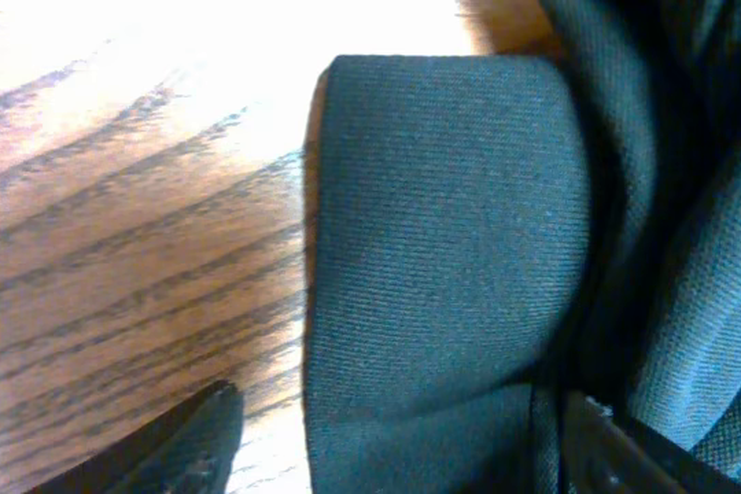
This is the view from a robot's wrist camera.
Tell me if the black cloth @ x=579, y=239 is further right than the fingers. (Y/N)
Y.
Question for the scene: gripper goes 0.02 m ahead in its facing direction — is the black cloth still beyond it? (Y/N)
N.
up or down, end-effector frame, gripper line to the black cloth, how far
Up 0.035 m.
